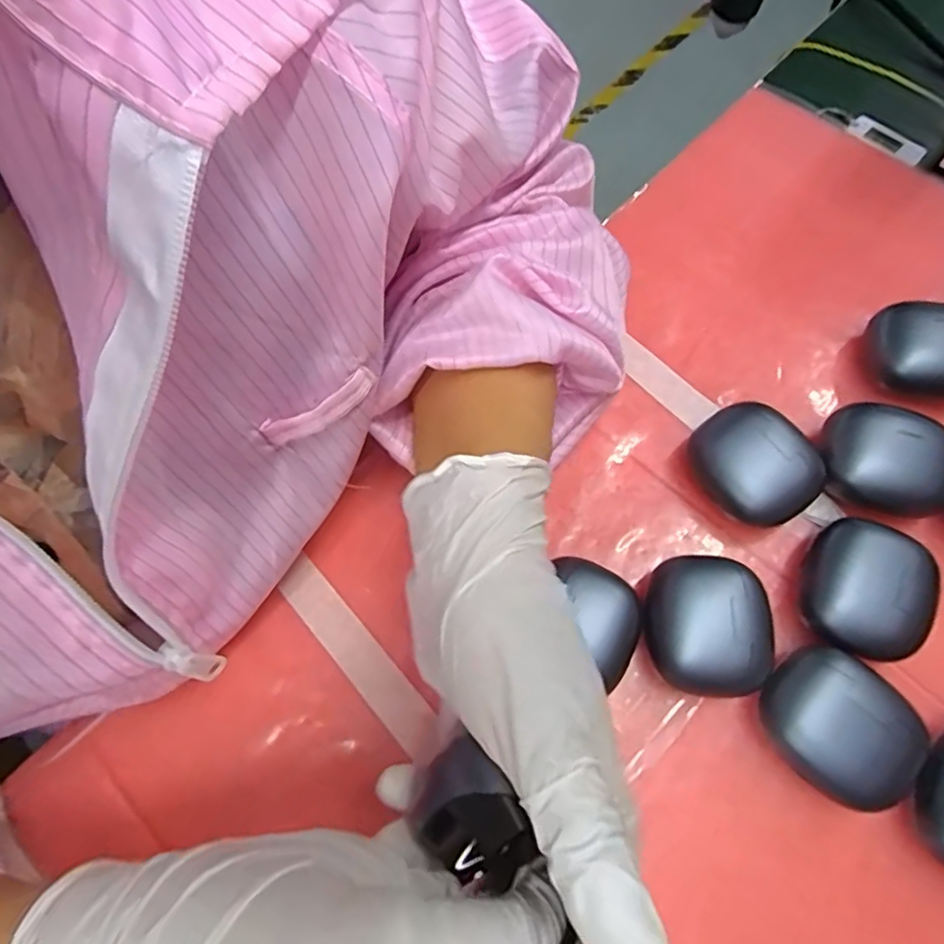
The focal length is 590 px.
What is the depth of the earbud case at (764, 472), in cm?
27.6
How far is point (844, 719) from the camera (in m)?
0.219
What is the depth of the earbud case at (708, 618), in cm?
25.1
